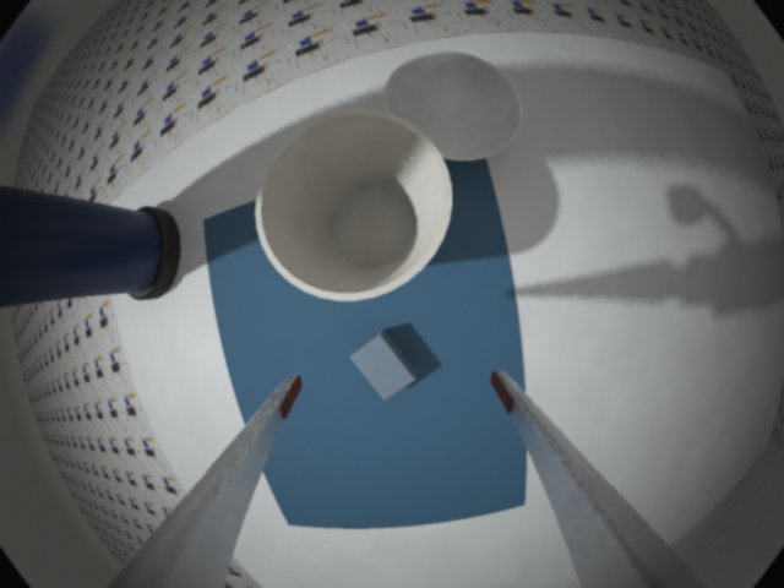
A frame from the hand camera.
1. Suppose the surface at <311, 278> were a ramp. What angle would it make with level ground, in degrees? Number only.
80
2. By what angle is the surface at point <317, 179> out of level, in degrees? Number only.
80
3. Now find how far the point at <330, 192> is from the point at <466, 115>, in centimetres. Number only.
11.8
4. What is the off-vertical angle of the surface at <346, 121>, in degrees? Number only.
11
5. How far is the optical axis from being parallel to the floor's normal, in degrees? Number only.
5
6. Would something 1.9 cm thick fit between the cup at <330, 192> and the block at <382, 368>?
Yes
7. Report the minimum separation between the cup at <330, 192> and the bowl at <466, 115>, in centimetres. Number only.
2.0
